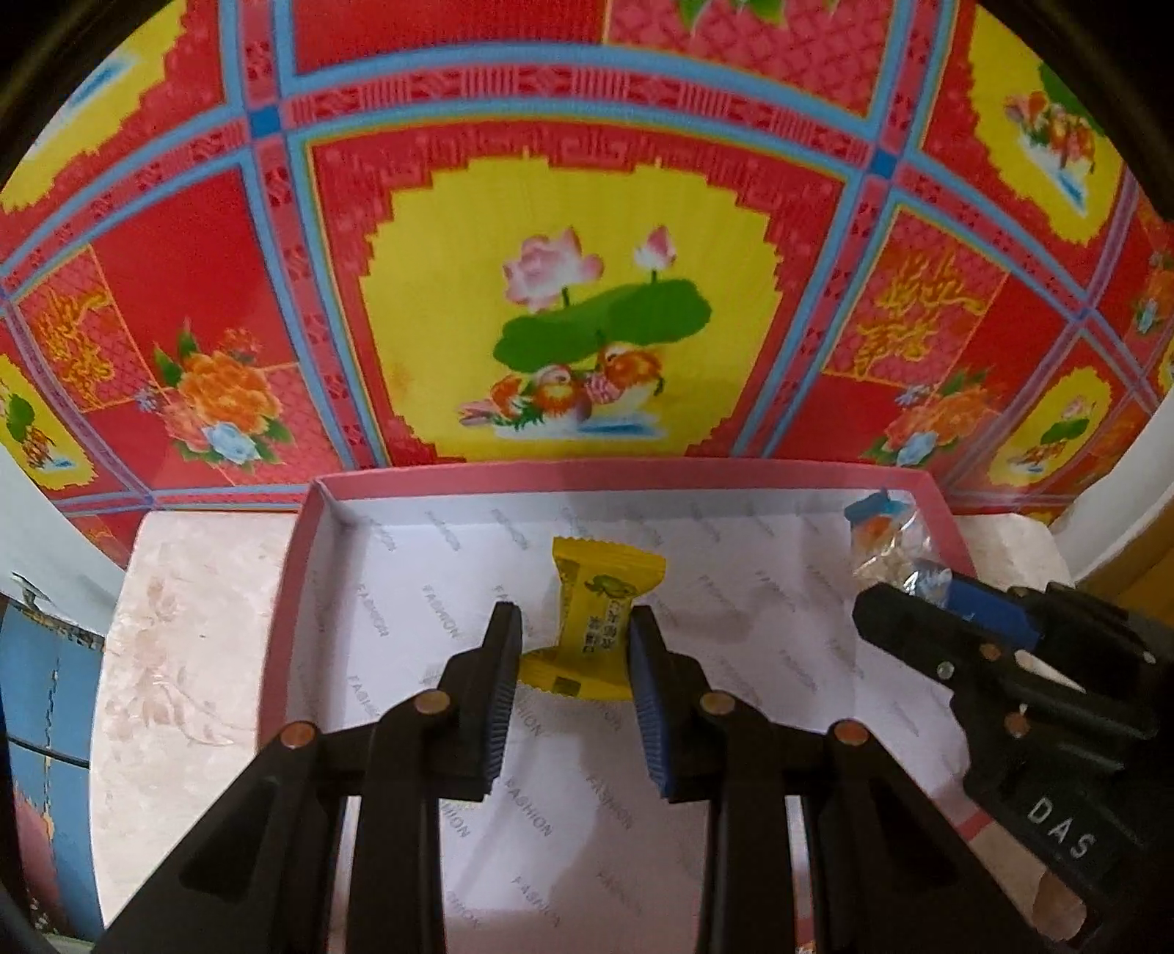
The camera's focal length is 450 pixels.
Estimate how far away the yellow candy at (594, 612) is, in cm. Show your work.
Actual size ≈ 4.6 cm
Opposite edges: (572, 697), (613, 542)
Size in the image = sqrt((613 - 572)^2 + (697 - 542)^2) = 160 px
Depth = focal length * actual size / size in the image = 450 * 4.6 / 160 = 12.9 cm
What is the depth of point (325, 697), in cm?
13.1
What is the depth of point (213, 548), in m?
0.161
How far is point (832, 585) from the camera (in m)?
0.172
